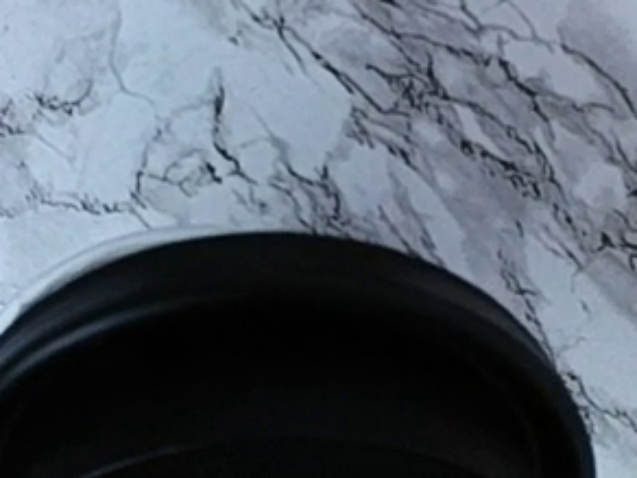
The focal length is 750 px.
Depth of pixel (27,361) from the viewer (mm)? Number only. 73
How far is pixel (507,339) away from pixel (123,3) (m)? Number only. 0.185
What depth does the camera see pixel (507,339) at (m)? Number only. 0.078
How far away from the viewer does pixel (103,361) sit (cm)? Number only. 7.4
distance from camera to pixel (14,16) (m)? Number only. 0.221
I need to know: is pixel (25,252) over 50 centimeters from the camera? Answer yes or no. no
